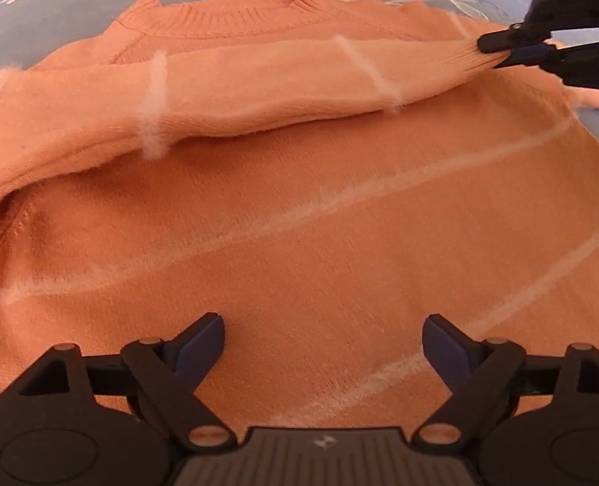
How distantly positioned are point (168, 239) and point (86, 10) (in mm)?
340

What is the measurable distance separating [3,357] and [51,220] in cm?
7.5

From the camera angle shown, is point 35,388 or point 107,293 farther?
point 107,293

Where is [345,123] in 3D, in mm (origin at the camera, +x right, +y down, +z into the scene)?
(28, -73, 233)

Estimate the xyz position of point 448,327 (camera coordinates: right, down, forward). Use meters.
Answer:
(0.050, 0.029, 0.125)

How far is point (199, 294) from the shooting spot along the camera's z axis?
171 millimetres

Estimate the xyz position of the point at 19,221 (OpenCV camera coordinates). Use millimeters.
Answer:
(-151, -10, 173)

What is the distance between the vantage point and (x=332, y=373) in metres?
0.158

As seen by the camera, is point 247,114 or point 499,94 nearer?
point 247,114

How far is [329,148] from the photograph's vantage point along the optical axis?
0.725ft

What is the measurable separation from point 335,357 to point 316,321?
18 millimetres

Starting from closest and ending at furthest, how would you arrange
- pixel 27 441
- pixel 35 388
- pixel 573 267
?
pixel 27 441, pixel 35 388, pixel 573 267

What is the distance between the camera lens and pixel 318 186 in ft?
0.678

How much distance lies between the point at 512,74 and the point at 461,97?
9.5cm

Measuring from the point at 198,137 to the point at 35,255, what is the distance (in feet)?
0.366

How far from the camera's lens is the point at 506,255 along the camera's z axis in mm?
198

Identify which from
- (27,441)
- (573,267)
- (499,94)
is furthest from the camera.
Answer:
(499,94)

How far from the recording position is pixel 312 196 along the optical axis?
0.203m

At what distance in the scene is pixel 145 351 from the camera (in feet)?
0.309

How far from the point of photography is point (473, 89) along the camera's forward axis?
0.277 metres

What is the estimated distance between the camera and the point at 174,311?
0.541ft

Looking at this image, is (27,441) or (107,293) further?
(107,293)

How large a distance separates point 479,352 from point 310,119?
16.7cm
